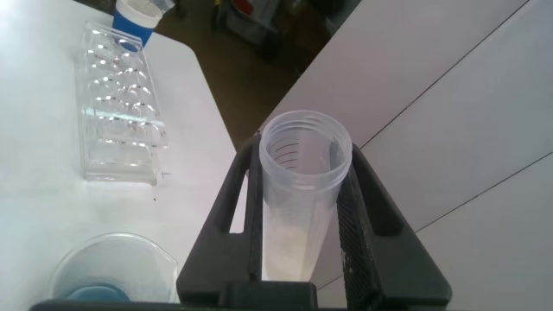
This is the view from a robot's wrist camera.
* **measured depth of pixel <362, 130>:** 119.6 centimetres
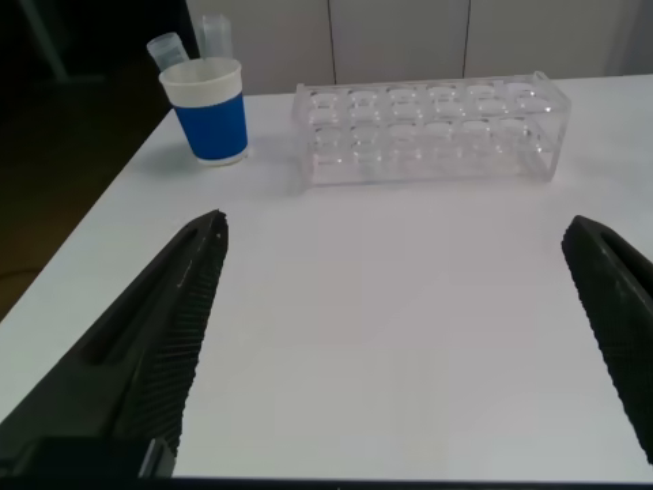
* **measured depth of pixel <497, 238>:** 34.0 centimetres
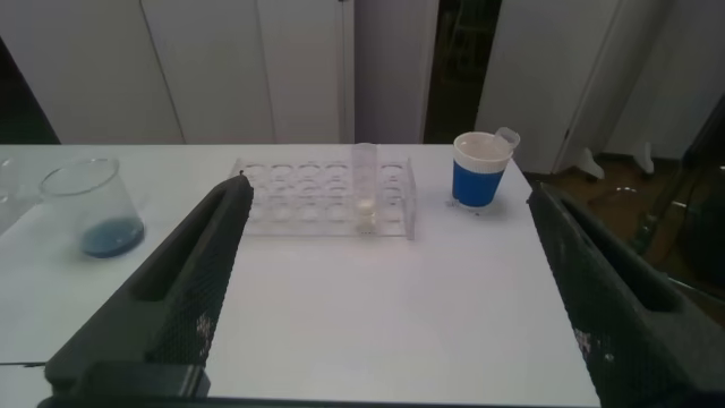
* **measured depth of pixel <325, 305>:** 40.3 centimetres
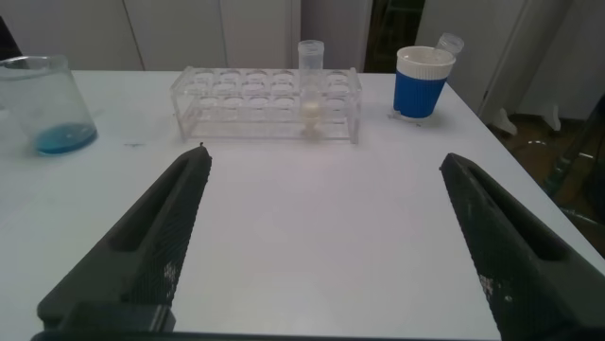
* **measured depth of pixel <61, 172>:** 36.4 centimetres
